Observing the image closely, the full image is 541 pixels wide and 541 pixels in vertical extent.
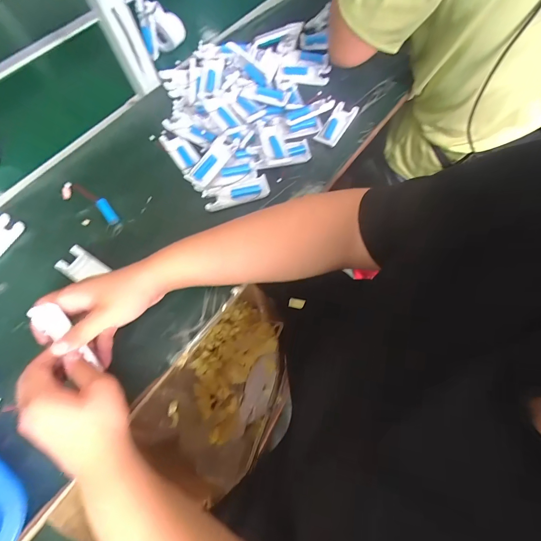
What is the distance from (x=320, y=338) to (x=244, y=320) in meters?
0.341

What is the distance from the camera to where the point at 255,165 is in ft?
1.671

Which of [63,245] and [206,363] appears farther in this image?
[206,363]

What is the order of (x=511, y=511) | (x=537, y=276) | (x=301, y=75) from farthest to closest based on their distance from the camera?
(x=301, y=75)
(x=537, y=276)
(x=511, y=511)

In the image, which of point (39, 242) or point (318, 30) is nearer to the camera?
point (39, 242)

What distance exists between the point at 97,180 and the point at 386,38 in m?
0.528

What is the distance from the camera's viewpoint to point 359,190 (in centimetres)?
42.1

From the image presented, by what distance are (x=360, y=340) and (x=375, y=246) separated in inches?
9.77

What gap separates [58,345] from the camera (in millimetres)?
341

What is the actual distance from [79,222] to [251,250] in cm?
31.3

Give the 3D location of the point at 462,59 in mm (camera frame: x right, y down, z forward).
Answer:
(307, -338, 459)

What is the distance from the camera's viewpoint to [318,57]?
0.612 meters

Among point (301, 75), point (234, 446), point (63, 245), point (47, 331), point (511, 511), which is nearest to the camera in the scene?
point (511, 511)

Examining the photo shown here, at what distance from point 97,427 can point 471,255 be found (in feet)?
1.482

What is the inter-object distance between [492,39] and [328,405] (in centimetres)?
65.6

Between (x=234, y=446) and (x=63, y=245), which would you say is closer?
(x=63, y=245)

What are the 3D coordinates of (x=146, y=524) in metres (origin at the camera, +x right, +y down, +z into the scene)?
(-0.109, 0.225, 0.294)

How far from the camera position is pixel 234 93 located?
54.6cm

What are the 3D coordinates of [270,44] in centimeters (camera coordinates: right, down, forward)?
(0.2, -47.3, 62.1)

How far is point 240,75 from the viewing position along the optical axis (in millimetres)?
577

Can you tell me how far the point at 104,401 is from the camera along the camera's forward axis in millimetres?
326

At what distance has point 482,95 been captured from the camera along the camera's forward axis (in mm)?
488

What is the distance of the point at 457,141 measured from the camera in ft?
1.878
